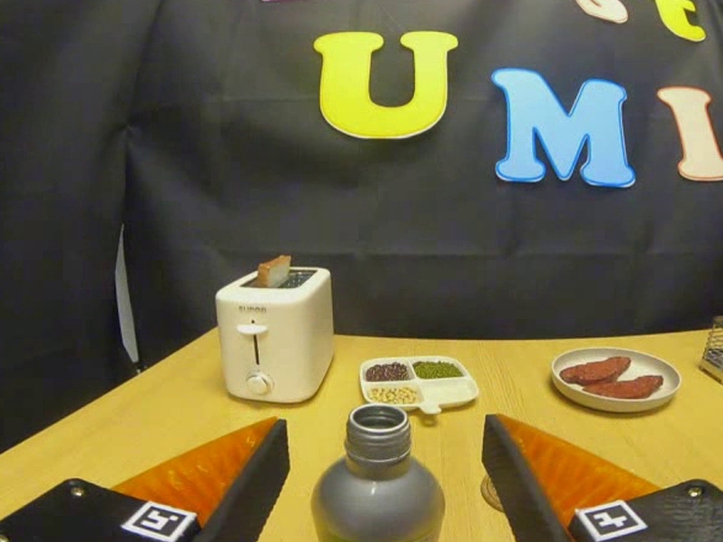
Question: Quick one: depth of the white toaster at (x=275, y=334), in centimetres?
Answer: 43.3

Question: What's the depth to pixel (x=690, y=190), in centimetres?
Answer: 71.0

Question: distance camera the plate at (x=615, y=380)
Report lengths in centimetres.
Answer: 44.7

Question: Along the viewing direction, how far away is the grey bottle at (x=378, y=520), in centimetres?
Answer: 12.8

Question: Say how far the white toaster at (x=275, y=334) is from the plate at (x=615, y=380). Report lengths in centimetres.
Answer: 44.3

Question: Camera distance of pixel (x=436, y=307), in centimetres?
Answer: 78.9

Question: If I'm looking through this camera, how far away is pixel (x=490, y=127), in centimetres?
Answer: 74.3

Question: Find out if pixel (x=91, y=347) is farther than 110 cm from the camera
Reply YES or NO.
Answer: NO

